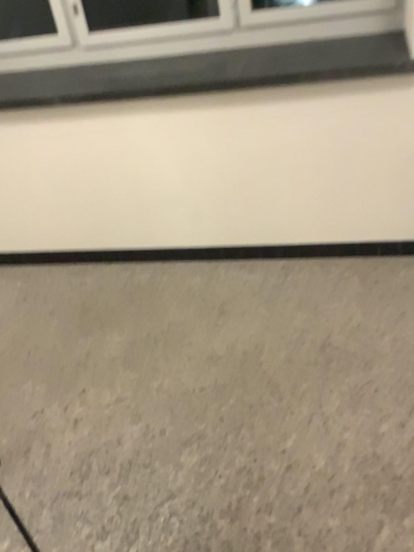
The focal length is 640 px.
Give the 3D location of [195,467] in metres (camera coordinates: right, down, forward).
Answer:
(-0.04, 0.73, 2.45)

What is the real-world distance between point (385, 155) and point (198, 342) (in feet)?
3.94

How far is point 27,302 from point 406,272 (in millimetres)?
1969

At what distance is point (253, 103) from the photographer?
2894 mm

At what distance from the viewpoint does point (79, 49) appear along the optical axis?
3208 mm

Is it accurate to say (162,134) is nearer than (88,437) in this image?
No

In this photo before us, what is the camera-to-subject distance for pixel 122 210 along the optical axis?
133 inches

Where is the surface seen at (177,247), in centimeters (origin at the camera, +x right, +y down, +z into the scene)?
(-16, -15, 344)

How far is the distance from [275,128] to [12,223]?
61.3 inches

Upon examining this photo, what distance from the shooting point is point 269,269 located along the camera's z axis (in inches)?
133

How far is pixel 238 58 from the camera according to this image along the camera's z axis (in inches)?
119

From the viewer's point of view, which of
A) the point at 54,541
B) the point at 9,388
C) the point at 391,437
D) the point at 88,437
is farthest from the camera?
the point at 9,388

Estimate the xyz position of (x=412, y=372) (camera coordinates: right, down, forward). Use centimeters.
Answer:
(83, 39, 266)

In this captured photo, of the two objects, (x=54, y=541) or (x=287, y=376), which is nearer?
(x=54, y=541)

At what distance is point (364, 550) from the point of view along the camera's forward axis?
82.6 inches

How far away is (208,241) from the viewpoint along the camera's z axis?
338 cm

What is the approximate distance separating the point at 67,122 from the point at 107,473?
1658mm

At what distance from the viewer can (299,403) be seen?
8.62 feet

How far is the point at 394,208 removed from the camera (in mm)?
3100

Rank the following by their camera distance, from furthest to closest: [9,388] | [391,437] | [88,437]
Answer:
[9,388]
[88,437]
[391,437]

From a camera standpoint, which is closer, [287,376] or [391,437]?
[391,437]

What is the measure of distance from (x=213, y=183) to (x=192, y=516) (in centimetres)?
159

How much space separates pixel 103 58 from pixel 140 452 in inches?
74.9
